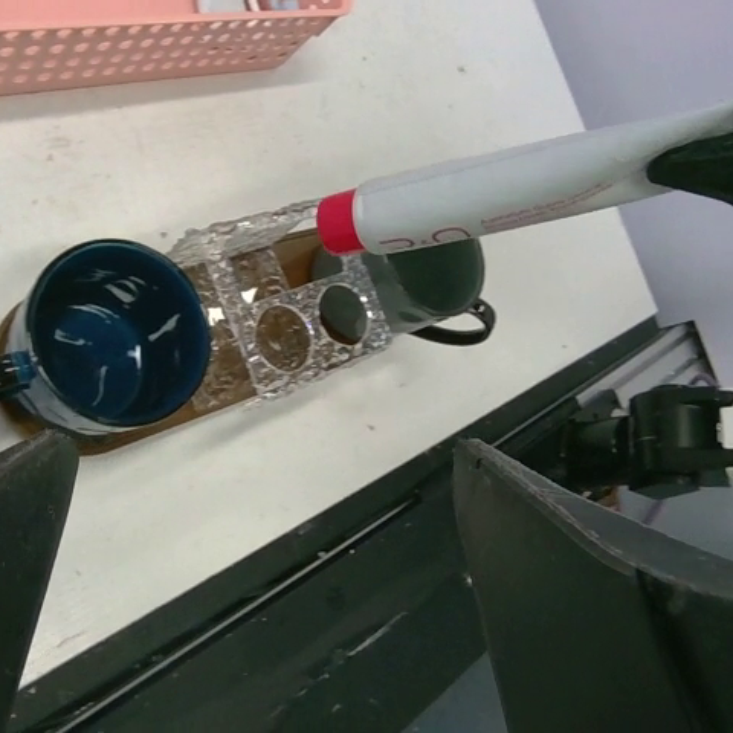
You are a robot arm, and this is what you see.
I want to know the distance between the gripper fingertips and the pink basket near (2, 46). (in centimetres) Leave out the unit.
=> 31.9
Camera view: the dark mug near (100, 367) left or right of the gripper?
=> left
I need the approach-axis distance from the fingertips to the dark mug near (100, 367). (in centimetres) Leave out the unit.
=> 16.2
